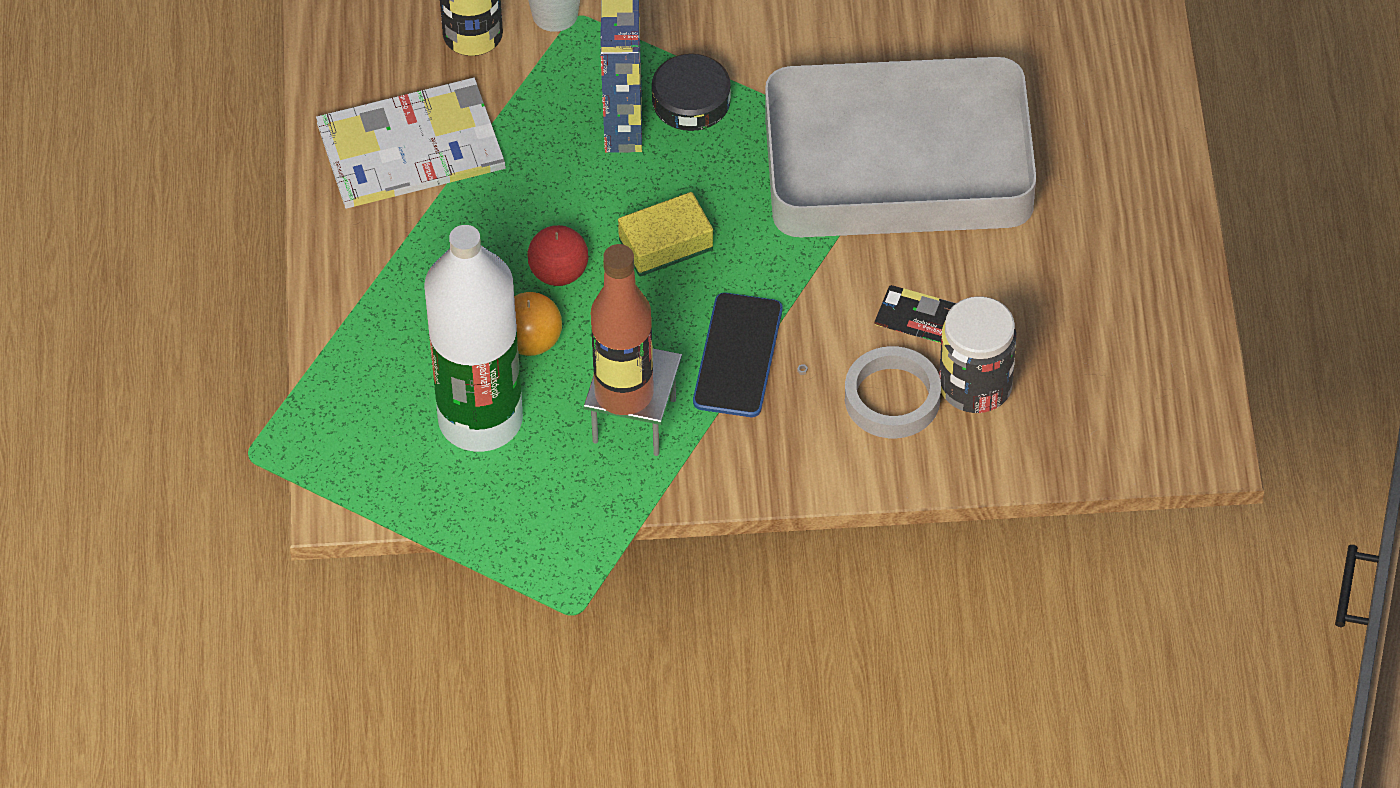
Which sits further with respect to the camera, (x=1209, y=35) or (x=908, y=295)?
(x=1209, y=35)

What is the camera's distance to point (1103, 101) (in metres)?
4.95

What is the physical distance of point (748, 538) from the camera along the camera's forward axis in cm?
545.4

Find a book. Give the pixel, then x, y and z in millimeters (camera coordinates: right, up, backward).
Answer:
(410,143), at (-311, 269, -4914)

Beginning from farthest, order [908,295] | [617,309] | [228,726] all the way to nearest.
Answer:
[228,726] → [908,295] → [617,309]

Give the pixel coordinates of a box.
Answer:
(621, 75)

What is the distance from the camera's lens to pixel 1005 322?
4651 millimetres

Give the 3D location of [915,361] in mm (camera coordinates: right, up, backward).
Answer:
(223, 34, -4732)

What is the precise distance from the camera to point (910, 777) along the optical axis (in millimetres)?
5266

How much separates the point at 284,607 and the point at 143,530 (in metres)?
0.21

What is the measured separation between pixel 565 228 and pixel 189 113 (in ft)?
3.83

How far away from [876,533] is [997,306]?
838mm

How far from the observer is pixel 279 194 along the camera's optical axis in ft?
18.87

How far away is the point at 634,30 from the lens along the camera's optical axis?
15.726 ft

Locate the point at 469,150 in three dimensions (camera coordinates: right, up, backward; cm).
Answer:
(-24.7, 26.1, -490.8)

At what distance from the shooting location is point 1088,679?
5.34 m

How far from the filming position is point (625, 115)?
15.958 ft

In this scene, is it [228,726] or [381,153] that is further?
[228,726]

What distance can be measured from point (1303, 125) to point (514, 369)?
60.78 inches
